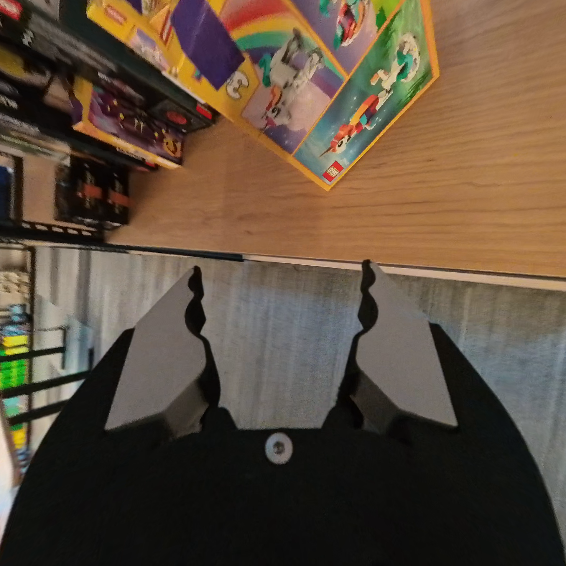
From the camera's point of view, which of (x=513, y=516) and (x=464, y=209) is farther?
(x=464, y=209)

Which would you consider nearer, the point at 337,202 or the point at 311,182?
the point at 337,202

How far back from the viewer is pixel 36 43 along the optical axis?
11.12 inches

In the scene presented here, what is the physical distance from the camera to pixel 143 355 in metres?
0.076

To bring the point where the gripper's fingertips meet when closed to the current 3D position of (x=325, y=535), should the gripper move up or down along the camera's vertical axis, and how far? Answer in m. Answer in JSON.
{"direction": "down", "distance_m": 0.055}

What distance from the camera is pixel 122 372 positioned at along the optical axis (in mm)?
71

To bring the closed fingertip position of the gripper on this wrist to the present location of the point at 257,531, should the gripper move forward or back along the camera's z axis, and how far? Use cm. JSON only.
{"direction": "back", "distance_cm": 11.3}

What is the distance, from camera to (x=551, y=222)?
0.592 feet

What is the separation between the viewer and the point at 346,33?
0.518ft

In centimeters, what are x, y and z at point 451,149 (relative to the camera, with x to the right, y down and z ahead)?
(15.3, -12.1, 21.6)

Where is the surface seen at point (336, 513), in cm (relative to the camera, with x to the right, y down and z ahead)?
(0.9, 4.0, 4.2)

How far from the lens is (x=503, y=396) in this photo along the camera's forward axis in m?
0.684

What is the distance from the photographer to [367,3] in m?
0.150

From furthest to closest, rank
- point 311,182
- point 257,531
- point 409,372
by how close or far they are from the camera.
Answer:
point 311,182 > point 409,372 > point 257,531

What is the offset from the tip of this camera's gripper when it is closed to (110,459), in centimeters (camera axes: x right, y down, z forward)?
(-3.6, 5.2, -10.1)

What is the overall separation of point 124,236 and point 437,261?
699 millimetres

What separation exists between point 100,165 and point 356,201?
0.616m

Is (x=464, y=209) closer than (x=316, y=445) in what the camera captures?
No

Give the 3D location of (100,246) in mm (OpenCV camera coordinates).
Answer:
(-536, -108, 696)

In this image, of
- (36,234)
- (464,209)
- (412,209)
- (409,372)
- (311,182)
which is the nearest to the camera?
(409,372)

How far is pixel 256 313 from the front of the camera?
1.239m

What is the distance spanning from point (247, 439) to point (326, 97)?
0.229 m

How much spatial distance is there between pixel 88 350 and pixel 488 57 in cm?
352.7

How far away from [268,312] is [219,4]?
3.629 feet

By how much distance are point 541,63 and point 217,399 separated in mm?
321

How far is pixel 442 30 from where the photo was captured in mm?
220

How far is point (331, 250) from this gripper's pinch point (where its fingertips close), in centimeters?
14.7
